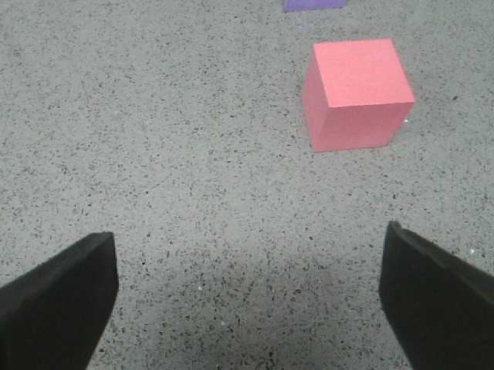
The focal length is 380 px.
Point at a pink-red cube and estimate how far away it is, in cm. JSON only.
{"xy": [357, 95], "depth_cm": 25.6}
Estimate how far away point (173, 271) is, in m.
0.252
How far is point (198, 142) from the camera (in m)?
0.301
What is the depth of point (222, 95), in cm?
32.5
